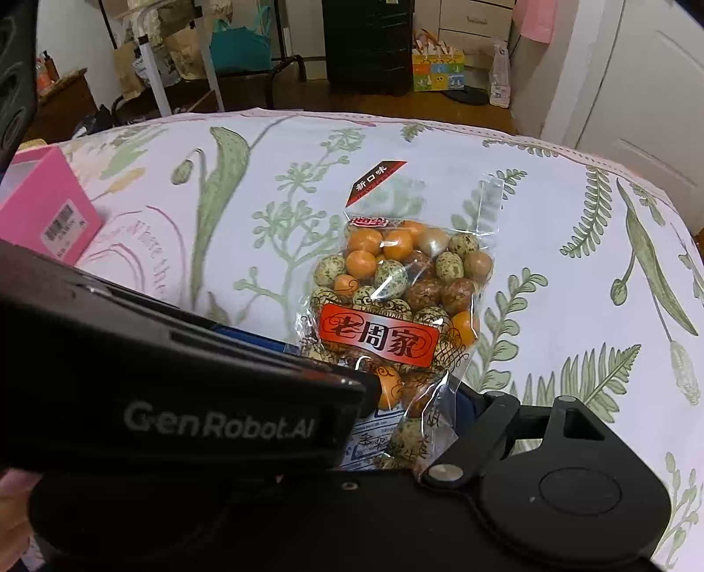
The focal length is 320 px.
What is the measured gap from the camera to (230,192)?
26.6cm

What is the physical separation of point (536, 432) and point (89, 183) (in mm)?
506

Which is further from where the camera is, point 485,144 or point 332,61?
point 332,61

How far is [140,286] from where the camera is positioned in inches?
8.69

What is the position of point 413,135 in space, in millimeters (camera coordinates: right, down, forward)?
(68, -174, 302)

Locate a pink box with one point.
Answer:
(44,216)

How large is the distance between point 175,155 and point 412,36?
1.376 m

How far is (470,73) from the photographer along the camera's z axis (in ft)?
4.027

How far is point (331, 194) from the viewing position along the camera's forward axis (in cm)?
25.5

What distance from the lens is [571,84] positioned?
27.24 inches

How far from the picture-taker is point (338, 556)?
38mm

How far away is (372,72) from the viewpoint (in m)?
1.160

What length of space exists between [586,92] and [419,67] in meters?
0.768

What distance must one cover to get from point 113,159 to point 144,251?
24.2 cm

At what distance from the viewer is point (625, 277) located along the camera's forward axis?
19.8cm

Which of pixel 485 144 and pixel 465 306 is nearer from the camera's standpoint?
pixel 465 306

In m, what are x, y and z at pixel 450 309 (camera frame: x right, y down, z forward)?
(0.043, 0.002, 0.135)

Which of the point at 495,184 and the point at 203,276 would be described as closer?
the point at 203,276
